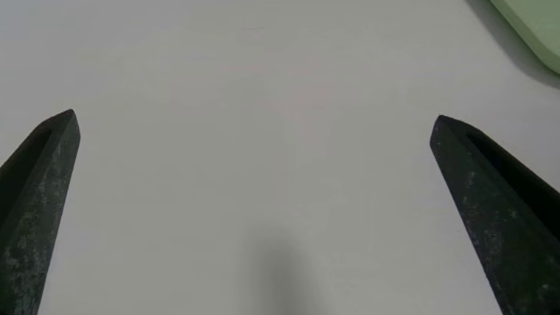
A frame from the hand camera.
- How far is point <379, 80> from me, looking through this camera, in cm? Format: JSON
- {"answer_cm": 27.3}
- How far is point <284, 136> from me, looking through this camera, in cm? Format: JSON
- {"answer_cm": 24.3}
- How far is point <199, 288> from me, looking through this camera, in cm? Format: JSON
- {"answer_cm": 18.7}
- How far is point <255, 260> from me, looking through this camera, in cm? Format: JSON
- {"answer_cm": 19.7}
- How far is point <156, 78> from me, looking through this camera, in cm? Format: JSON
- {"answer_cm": 27.5}
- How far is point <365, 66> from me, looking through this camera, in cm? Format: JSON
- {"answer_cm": 28.2}
